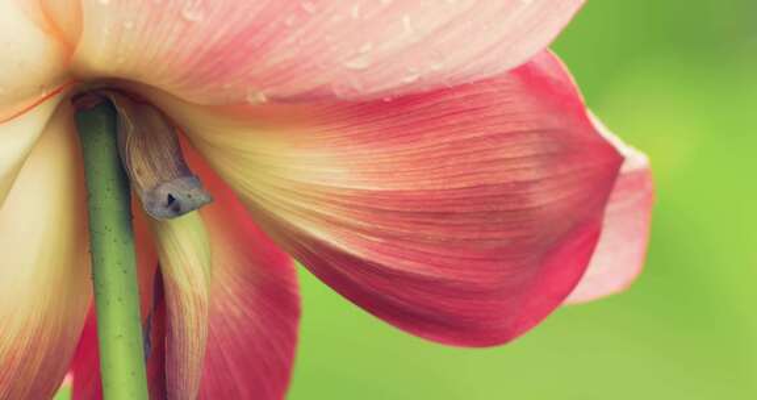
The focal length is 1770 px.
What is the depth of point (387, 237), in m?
0.352
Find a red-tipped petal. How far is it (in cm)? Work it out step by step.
Location: (429, 196)
Opposite edges: (164, 105), (598, 216)
Size in pixels = √((598 - 164)² + (216 - 105)²) = 448 px
True size ≈ 9.0 cm
Depth = focal length · true size / size in pixels = 1770 · 9.0 / 448 = 35.6 cm
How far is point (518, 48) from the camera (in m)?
0.319
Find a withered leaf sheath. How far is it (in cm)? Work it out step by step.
Location: (155, 159)
Opposite edges: (117, 92), (183, 213)
Size in pixels = √((183 - 117)² + (213 - 92)²) = 138 px
True size ≈ 2.6 cm
Depth = focal length · true size / size in pixels = 1770 · 2.6 / 138 = 33.3 cm
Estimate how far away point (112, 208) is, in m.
0.322
